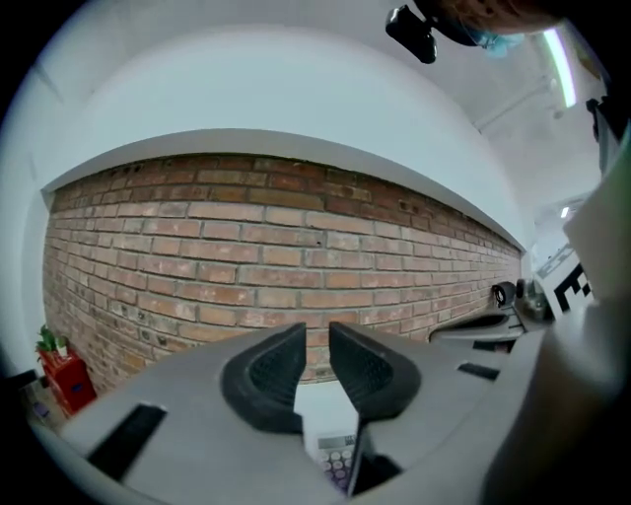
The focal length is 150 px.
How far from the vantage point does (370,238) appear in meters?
0.471

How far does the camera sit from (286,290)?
392 millimetres

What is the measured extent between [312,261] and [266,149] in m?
0.342

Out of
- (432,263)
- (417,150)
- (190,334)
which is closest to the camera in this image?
(190,334)

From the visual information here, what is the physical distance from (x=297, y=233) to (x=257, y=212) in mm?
127

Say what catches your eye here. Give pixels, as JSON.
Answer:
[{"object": "calculator", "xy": [339, 457]}]

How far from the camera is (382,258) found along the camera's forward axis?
1.549ft

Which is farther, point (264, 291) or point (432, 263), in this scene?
point (432, 263)

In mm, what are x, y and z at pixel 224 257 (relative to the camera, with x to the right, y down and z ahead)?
(-246, 16, 363)

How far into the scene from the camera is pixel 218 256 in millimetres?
359

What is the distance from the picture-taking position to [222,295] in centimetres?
35.0

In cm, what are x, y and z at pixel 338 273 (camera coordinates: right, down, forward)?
(6.7, 6.5, 43.0)

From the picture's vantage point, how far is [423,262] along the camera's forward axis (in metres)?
0.518

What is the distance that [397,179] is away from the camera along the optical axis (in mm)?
445

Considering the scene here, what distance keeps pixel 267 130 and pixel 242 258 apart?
32.9 cm

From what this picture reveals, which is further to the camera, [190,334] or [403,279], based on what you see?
[403,279]

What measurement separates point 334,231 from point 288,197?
6.75 inches

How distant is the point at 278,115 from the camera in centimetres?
29.1
